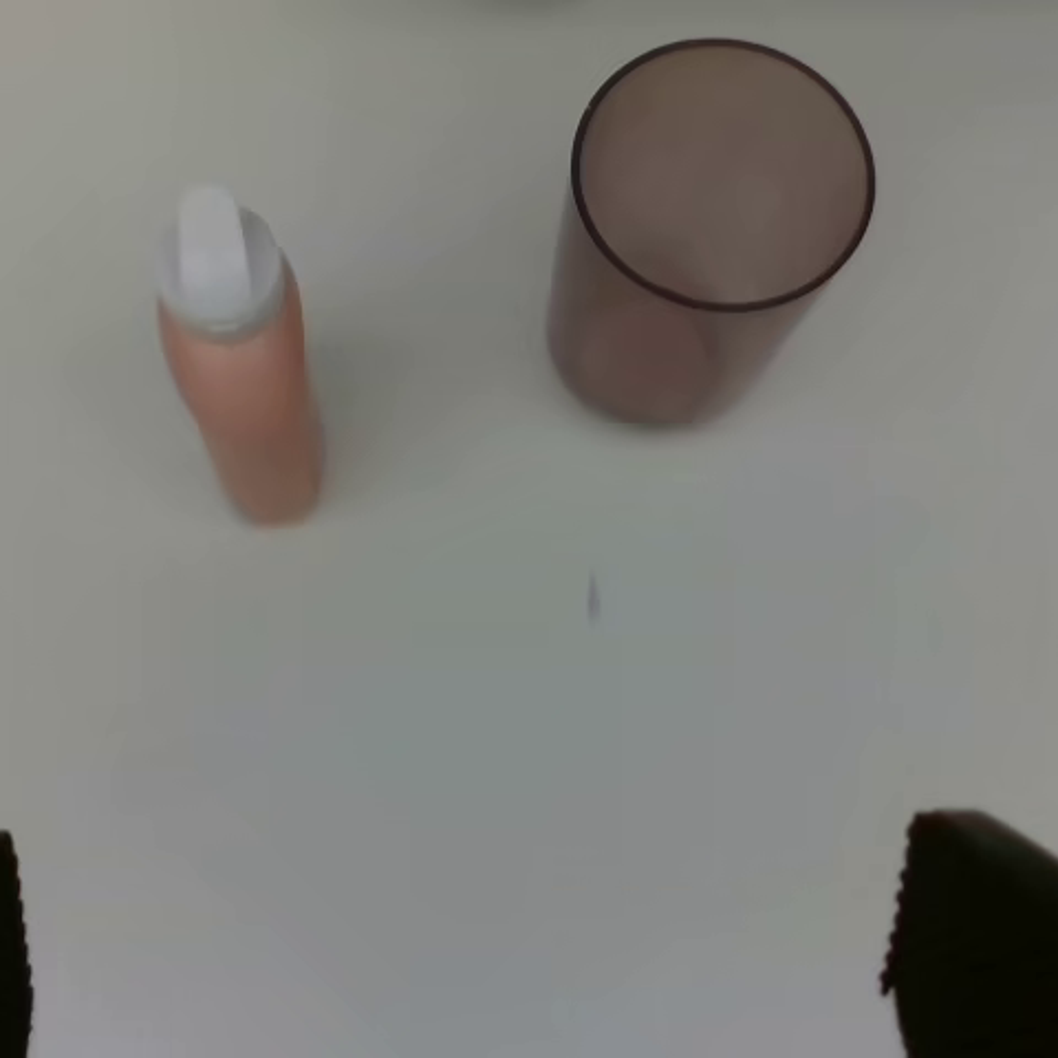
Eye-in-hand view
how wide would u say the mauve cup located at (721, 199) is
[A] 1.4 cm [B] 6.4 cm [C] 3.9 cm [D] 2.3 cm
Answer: [B] 6.4 cm
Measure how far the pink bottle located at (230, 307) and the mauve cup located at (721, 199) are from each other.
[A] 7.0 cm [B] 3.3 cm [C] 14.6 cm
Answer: [C] 14.6 cm
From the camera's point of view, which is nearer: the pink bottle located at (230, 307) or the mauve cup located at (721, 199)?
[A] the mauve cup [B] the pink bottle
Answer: [B] the pink bottle
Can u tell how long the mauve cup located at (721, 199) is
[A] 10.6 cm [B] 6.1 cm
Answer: [A] 10.6 cm
